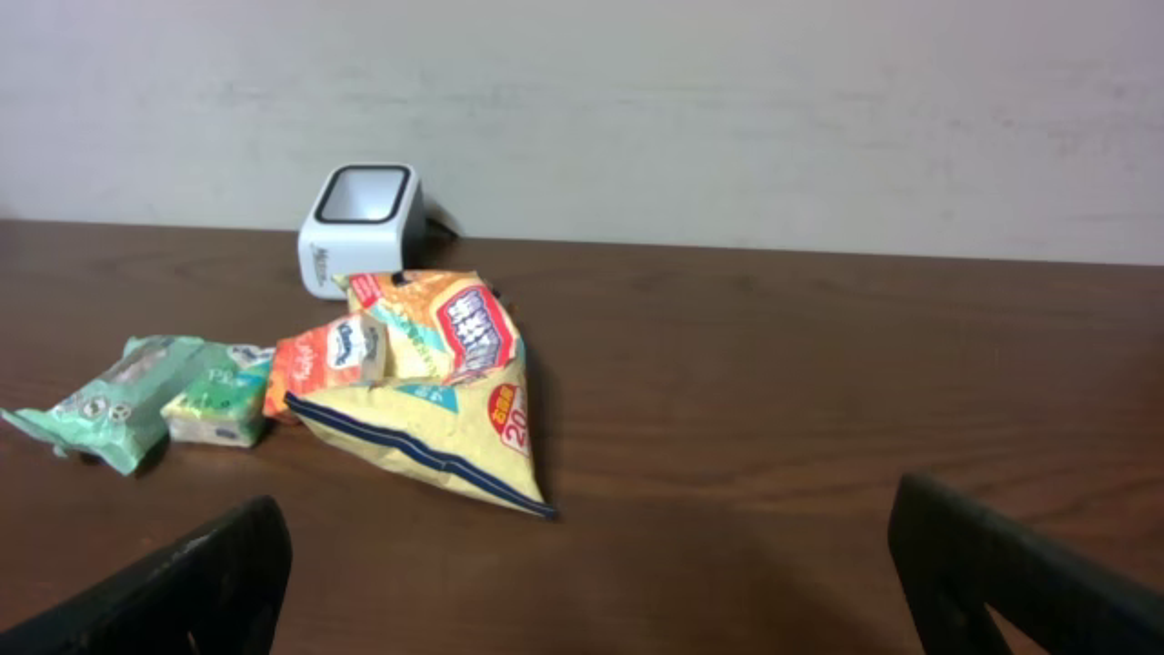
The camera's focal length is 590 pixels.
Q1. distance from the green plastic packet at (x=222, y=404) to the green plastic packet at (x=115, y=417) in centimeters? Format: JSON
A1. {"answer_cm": 5.6}

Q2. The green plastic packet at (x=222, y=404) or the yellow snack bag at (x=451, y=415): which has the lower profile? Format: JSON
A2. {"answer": "green plastic packet"}

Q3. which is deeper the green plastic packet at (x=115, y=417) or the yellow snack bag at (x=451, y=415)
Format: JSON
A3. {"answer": "green plastic packet"}

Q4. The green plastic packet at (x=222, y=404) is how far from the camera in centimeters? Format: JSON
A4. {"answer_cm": 34.0}

